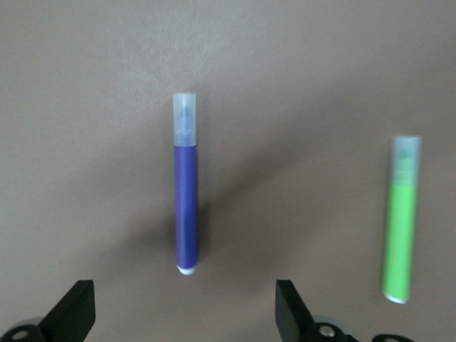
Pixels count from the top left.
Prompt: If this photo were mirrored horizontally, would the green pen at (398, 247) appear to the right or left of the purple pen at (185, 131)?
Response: left

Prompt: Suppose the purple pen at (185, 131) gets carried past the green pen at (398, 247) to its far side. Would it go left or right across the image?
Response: right

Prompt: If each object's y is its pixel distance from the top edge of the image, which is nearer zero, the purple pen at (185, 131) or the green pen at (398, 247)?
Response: the purple pen

